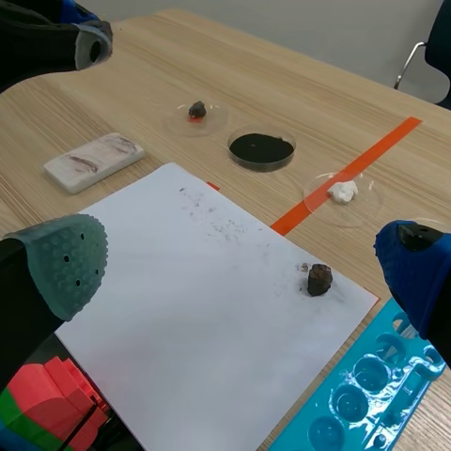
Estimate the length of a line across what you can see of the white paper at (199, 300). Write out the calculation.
Actual span ~ 21.9 cm
Edges: (122, 417), (255, 218)
Span in the image = sqrt((255 - 122)**2 + (417 - 218)**2) = 239 px
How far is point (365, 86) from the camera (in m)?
0.628
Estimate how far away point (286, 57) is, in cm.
69.9
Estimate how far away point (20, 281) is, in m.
0.081
